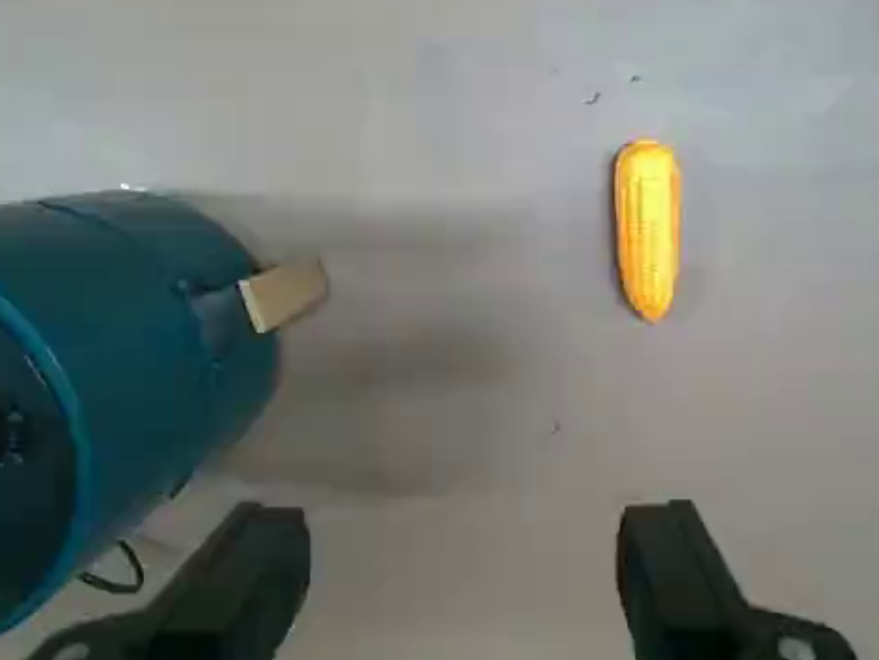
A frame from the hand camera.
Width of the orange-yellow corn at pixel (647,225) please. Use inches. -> Approximately 1.9 inches.
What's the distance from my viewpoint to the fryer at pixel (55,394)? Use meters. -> Roughly 0.343 meters from the viewpoint.
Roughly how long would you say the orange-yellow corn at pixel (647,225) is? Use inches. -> I'd guess 5.3 inches.
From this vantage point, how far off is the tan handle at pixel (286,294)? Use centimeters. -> About 50.0 centimeters from the camera.
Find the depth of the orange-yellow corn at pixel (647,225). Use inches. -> Depth: 21.0 inches.
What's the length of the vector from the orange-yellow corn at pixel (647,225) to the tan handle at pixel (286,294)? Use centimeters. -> roughly 26.0 centimeters
